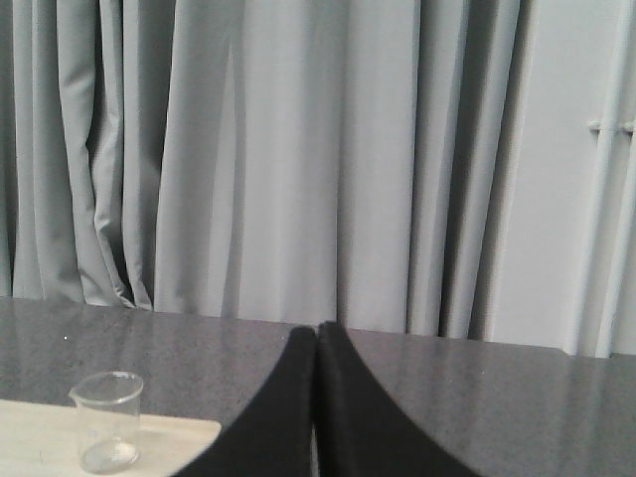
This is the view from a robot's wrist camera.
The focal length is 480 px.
which farther the surface at (364, 402) vs the surface at (587, 455) = the surface at (587, 455)
the surface at (146, 233) depth estimate = 75.5 cm
the surface at (149, 422) depth value = 43.9 cm
true distance the surface at (146, 233) to the surface at (364, 402) = 73.0 cm
range to the surface at (399, 199) = 73.6 cm
the surface at (8, 274) distance from viewpoint = 79.0 cm
